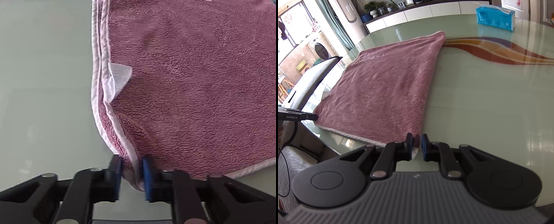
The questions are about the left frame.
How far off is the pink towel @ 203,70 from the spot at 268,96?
approximately 3.3 inches
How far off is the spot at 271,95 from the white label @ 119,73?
approximately 6.7 inches
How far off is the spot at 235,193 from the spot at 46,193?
approximately 3.1 inches
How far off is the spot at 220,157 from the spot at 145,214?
approximately 3.0 inches
